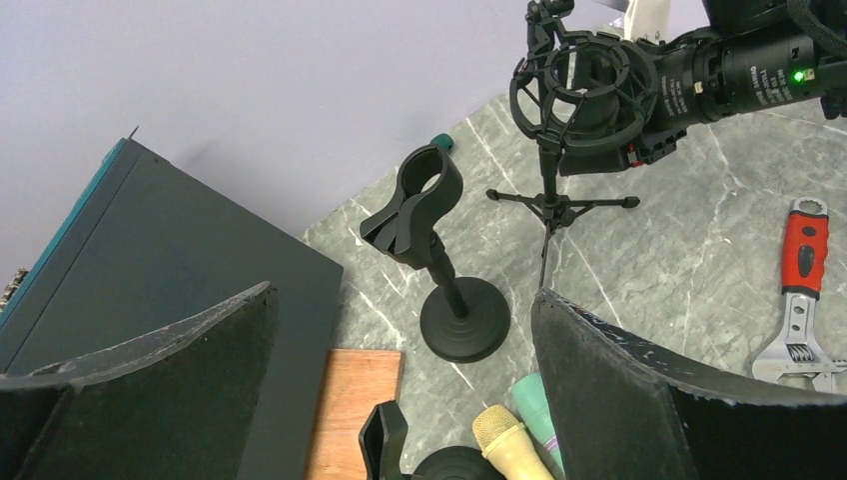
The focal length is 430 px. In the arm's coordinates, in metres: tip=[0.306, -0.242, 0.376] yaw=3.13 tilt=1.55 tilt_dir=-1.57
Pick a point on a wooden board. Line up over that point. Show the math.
Wooden board: pixel (363, 374)
Where the gripper would land: (508, 479)
Offset right in the image ~ -0.158 m
Offset up in the image ~ 0.114 m
Image right, in the arm's axes = (cos(yaw), sin(yaw)) = (cos(3.13), sin(3.13)) = (-1.000, 0.012)
Image up, in the arm's axes = (-sin(yaw), cos(yaw)) = (-0.012, -1.000)
Move = offset right * image right + offset up * image up = -0.158 * (-1.000, 0.012) + 0.114 * (-0.012, -1.000) = (0.157, -0.116) m
Target = tip + move = (0.306, -0.242) + (0.157, -0.116) = (0.463, -0.358) m
Length of the move = sqrt(0.157**2 + (-0.116)**2) = 0.195 m
Lined up before the move (within 0.02 m)? 0.195 >= 0.02, so no
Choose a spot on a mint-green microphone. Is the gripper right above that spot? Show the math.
Mint-green microphone: pixel (527, 390)
Where the gripper would land: (508, 479)
Offset right in the image ~ 0.031 m
Offset up in the image ~ 0.071 m
Image right, in the arm's axes = (cos(yaw), sin(yaw)) = (cos(3.13), sin(3.13)) = (-1.000, 0.012)
Image up, in the arm's axes = (-sin(yaw), cos(yaw)) = (-0.012, -1.000)
Move = offset right * image right + offset up * image up = 0.031 * (-1.000, 0.012) + 0.071 * (-0.012, -1.000) = (-0.032, -0.071) m
Target = tip + move = (0.306, -0.242) + (-0.032, -0.071) = (0.274, -0.313) m
Length of the move = sqrt((-0.032)**2 + (-0.071)**2) = 0.078 m
Lined up (within 0.02 m)? 0.078 >= 0.02, so no
